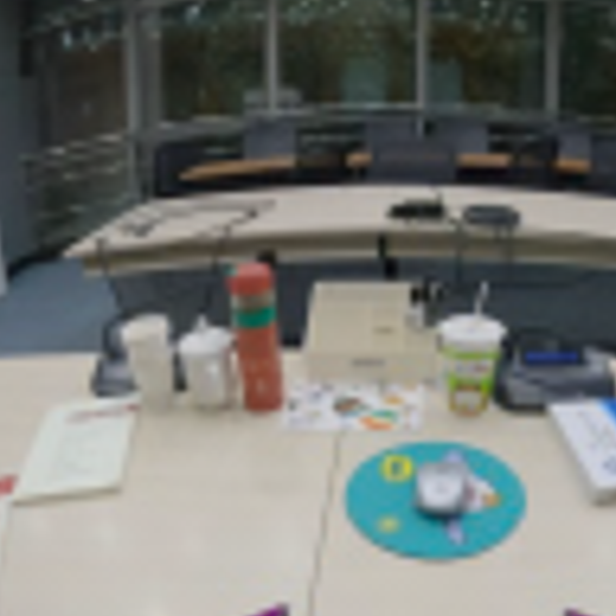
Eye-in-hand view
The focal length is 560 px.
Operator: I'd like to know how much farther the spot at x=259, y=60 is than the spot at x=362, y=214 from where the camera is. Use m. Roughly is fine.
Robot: Relative to the camera, the spot at x=259, y=60 is deeper than the spot at x=362, y=214 by 3.0 m.
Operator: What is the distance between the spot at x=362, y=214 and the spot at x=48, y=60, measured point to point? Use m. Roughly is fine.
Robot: Between the spot at x=362, y=214 and the spot at x=48, y=60, the distance is 4.9 m.
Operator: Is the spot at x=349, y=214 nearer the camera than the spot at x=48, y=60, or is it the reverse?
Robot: Checking the spot at x=349, y=214 against the spot at x=48, y=60, the one with less depth is the spot at x=349, y=214.
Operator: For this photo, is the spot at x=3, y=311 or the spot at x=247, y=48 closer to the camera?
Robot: The spot at x=3, y=311 and the spot at x=247, y=48 differ in depth, and the closer of them is the spot at x=3, y=311.
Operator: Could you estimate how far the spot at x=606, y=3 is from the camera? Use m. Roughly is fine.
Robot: The depth at the spot at x=606, y=3 is 4.5 m.
